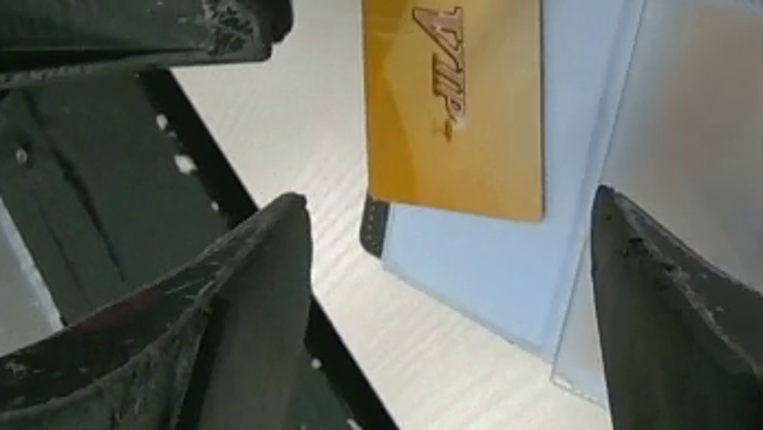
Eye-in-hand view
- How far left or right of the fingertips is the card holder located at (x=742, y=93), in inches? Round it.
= 2 to the right
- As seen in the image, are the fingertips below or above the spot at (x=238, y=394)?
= above
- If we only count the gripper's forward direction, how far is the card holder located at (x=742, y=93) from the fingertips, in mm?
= 29
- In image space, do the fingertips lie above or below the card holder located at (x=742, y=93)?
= below
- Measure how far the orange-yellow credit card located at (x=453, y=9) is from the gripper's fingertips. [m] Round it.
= 0.07
